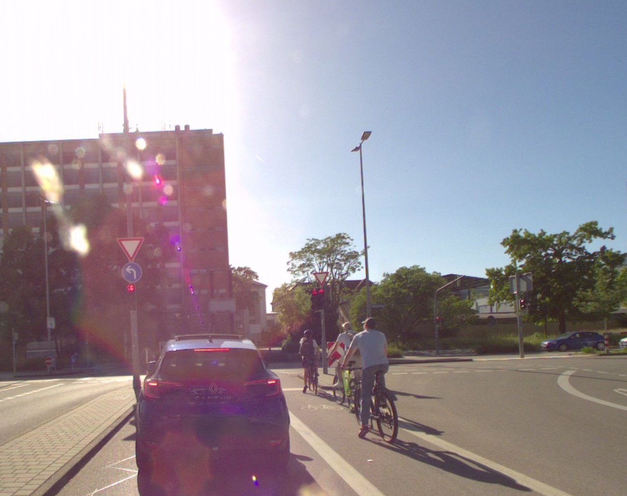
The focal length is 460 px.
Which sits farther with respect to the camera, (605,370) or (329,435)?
(605,370)

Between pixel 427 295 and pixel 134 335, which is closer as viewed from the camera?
pixel 427 295

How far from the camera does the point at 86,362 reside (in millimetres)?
45829

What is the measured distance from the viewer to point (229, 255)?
262 ft

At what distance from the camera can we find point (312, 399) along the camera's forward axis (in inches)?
438

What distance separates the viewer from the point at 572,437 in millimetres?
7305

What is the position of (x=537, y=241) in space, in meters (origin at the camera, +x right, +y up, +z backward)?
(20.76, 0.05, -52.10)

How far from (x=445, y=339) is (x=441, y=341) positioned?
0.50 meters

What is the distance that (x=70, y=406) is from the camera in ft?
30.7

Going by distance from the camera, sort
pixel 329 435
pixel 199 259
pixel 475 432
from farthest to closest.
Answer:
1. pixel 199 259
2. pixel 475 432
3. pixel 329 435

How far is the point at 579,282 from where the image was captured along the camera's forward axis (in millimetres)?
48455

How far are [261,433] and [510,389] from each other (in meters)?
10.1

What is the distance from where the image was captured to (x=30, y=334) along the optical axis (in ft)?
134

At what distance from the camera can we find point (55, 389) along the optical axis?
14.1 metres

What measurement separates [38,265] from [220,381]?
49430mm

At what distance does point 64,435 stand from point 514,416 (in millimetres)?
7894

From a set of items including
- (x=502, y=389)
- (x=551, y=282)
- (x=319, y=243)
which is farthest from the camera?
(x=319, y=243)

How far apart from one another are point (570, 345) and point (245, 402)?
3874cm

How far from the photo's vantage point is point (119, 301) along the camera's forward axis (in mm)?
55133

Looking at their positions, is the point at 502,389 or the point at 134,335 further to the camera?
the point at 134,335

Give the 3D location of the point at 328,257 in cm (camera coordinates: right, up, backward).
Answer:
(164, -174, -7567)

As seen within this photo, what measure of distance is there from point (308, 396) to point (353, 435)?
4.67 m

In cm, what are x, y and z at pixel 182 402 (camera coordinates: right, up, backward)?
(-140, -162, -457)
